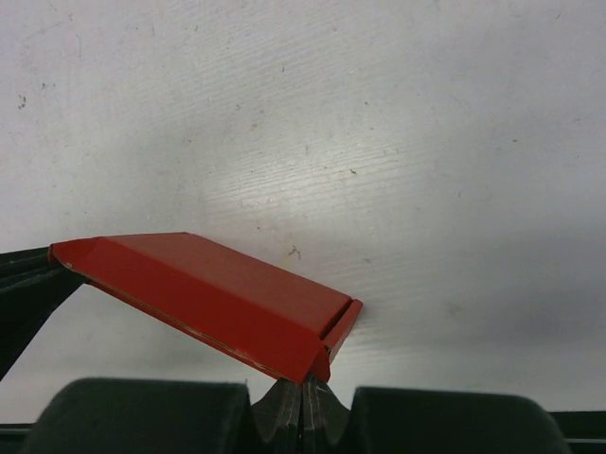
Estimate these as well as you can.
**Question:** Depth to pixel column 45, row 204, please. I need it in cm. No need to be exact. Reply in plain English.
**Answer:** The range from the camera to pixel column 45, row 204 is 29 cm.

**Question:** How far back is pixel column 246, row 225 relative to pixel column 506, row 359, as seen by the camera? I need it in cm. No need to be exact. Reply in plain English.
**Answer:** The additional distance from the camera to pixel column 246, row 225, beyond pixel column 506, row 359, is 4 cm.

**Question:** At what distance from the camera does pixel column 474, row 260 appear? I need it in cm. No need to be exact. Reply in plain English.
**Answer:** Seen from the camera, pixel column 474, row 260 lies at a depth of 20 cm.

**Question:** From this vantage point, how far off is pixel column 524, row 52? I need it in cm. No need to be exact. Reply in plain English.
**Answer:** The distance between the lens and pixel column 524, row 52 is 18 cm.

